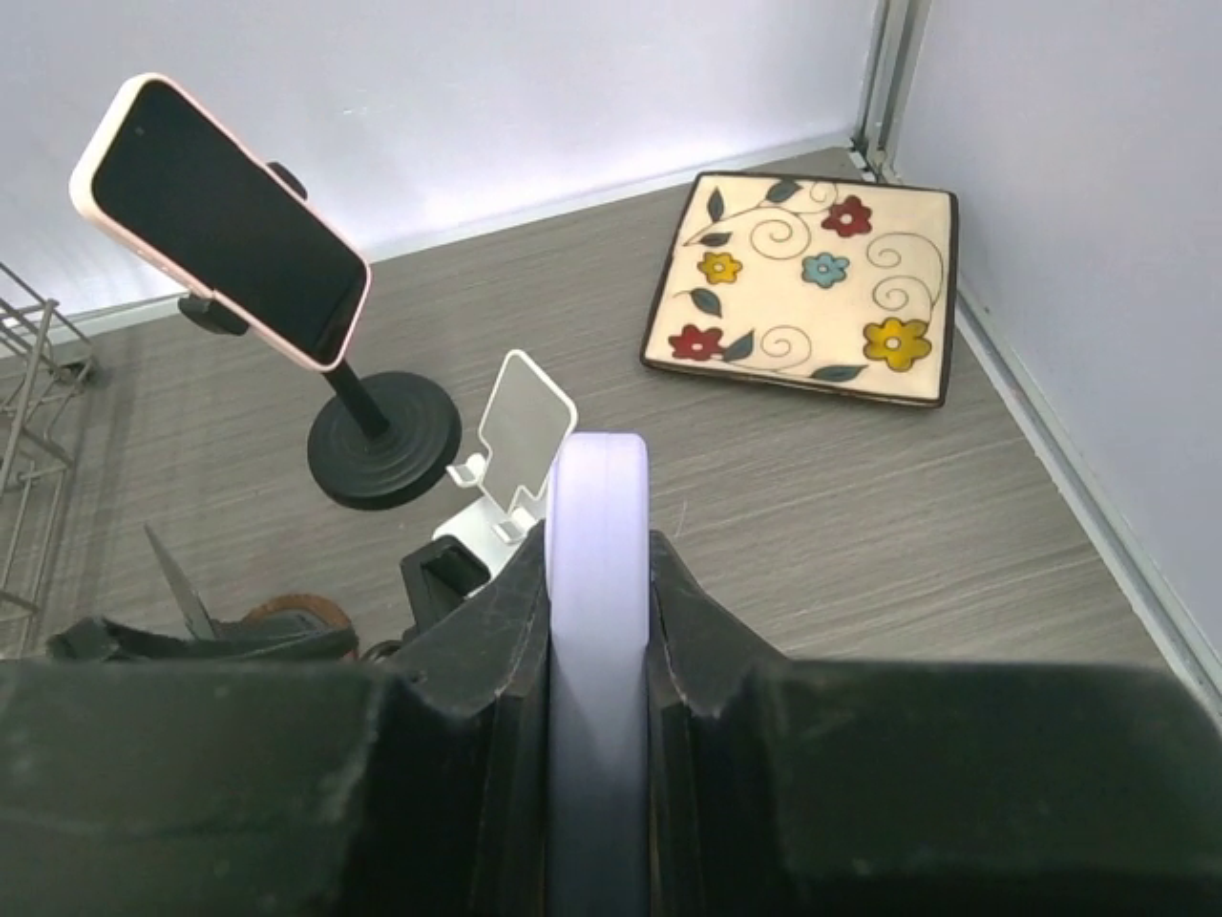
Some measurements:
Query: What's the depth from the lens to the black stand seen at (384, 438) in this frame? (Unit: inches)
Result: 20.7 inches.
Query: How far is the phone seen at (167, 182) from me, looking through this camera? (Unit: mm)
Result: 323 millimetres.
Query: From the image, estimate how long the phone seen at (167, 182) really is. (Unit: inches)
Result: 5.8 inches.
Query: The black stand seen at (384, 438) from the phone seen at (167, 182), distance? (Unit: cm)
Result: 23.1 centimetres.
